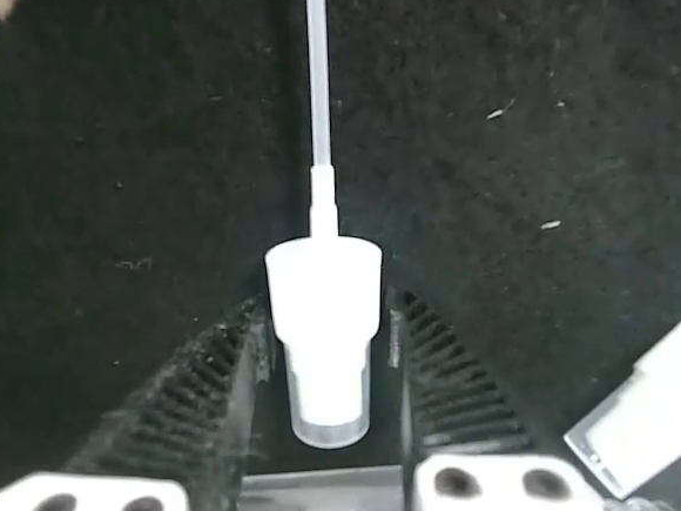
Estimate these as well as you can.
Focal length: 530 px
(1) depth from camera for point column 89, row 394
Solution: About 13.6 cm.
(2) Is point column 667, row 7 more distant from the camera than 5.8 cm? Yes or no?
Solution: Yes.
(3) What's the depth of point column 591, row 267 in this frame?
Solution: About 13.5 cm.
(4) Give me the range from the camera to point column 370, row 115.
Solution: About 12.0 cm.
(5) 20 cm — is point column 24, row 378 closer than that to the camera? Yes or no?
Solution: Yes.
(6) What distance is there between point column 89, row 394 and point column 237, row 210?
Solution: About 6.2 cm.
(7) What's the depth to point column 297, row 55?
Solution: About 11.8 cm.
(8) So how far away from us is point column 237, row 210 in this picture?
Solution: About 12.5 cm.
